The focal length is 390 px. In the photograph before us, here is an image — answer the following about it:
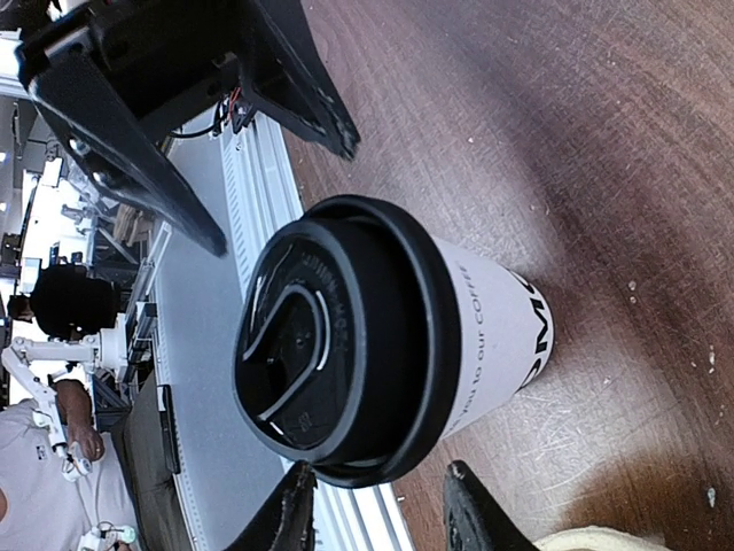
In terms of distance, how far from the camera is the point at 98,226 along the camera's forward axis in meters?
3.04

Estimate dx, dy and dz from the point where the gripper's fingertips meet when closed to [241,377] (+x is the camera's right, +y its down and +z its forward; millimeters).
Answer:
(-45, -20, 29)

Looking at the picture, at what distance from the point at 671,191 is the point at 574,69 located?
0.08 metres

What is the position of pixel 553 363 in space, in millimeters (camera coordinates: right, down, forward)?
(86, 43, 169)

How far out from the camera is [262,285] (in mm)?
121

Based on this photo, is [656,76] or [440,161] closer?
[656,76]

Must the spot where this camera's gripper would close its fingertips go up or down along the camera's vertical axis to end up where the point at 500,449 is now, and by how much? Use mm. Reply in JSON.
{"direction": "down", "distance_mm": 38}

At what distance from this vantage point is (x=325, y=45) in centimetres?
34.2

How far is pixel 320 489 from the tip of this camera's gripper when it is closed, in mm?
229

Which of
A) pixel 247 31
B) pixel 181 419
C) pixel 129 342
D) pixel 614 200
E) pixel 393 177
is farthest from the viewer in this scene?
pixel 129 342

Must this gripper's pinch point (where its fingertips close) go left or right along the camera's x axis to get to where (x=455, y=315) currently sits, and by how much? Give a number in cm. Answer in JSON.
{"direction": "right", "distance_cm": 1.7}

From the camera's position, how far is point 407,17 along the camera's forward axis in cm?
26.2

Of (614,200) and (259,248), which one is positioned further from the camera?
(259,248)

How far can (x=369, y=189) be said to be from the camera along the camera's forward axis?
0.895 feet

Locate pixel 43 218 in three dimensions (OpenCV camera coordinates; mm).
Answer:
(-3037, -498, 2668)

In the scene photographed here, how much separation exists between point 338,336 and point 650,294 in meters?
0.14

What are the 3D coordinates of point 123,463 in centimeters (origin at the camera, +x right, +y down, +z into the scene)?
(-64.6, 49.2, 78.2)

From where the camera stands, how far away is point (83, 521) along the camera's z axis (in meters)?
0.62

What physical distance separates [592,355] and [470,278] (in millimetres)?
92

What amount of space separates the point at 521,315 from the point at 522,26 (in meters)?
0.18

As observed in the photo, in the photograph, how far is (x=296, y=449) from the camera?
0.10m

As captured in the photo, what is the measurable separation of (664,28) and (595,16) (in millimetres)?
40

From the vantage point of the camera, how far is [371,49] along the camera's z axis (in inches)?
11.41

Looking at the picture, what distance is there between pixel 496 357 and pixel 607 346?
3.07 inches

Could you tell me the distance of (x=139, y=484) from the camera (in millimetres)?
748

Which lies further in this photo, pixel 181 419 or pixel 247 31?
pixel 181 419

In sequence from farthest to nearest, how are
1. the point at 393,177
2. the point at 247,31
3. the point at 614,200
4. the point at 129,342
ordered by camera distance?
1. the point at 129,342
2. the point at 393,177
3. the point at 614,200
4. the point at 247,31
